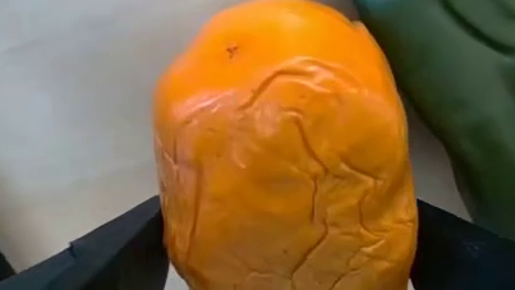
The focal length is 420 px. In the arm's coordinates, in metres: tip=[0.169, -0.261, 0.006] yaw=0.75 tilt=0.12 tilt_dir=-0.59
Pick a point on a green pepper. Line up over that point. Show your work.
Green pepper: at (478, 61)
Where the gripper would land: (293, 216)
Error right in the image: about 0.035 m
Error up in the image: about 0.043 m
Image right, in the arm's axes = (cos(yaw), sin(yaw)) = (cos(0.75), sin(0.75)) = (0.732, 0.682)
Image up, in the arm's axes = (-sin(yaw), cos(yaw)) = (-0.682, 0.732)
Move = error right * image right + error up * image up = 0.035 * (0.732, 0.682) + 0.043 * (-0.682, 0.732) = (-0.004, 0.055) m
New position = tip + move = (0.169, -0.261) + (-0.004, 0.055) = (0.165, -0.206) m
Distance to move = sqrt((-0.004)^2 + 0.055^2) = 0.055 m
Already lined up (within 0.02 m)? 0.055 >= 0.02, so no
